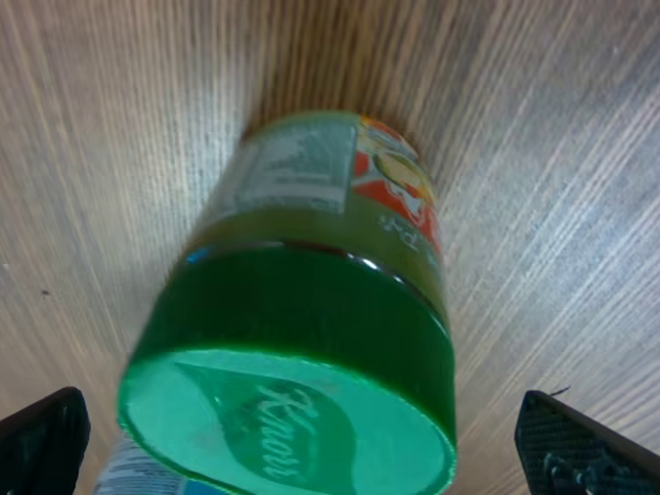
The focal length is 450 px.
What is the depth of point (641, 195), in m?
0.13
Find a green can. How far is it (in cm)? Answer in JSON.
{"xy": [286, 387], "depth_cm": 7.1}
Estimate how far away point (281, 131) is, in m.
0.11
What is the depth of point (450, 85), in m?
0.12
